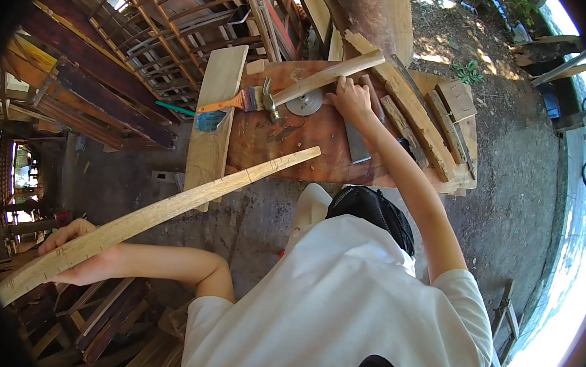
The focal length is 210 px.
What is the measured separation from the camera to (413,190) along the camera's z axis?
12.83 inches

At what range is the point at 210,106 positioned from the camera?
1.588 feet

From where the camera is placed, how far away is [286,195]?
144.5cm

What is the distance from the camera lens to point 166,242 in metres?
1.70

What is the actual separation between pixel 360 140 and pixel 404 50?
3.326 feet

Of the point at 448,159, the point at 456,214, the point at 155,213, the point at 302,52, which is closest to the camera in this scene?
the point at 155,213

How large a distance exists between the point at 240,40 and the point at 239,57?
1.633ft

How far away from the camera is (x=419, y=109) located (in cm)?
40.6

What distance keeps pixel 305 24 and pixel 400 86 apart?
139.5cm

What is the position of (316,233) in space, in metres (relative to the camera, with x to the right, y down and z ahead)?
(0.045, 0.093, 0.382)

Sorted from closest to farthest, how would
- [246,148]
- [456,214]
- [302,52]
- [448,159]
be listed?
[448,159] → [246,148] → [456,214] → [302,52]

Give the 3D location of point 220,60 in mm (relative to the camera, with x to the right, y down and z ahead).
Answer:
(-221, -370, 520)

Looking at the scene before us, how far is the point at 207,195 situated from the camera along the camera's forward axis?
0.23 metres

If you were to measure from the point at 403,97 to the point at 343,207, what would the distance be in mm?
301

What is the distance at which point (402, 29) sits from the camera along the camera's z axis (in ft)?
2.58

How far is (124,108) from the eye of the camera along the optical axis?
1036mm

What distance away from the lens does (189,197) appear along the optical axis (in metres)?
0.21

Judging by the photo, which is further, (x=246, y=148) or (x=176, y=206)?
(x=246, y=148)

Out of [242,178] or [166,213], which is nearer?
[166,213]

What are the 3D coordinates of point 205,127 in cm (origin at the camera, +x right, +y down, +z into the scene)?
(-24.1, -15.4, 52.3)

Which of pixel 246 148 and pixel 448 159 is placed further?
pixel 246 148

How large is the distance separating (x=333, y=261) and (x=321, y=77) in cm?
39.0

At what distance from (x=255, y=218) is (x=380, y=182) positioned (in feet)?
3.79
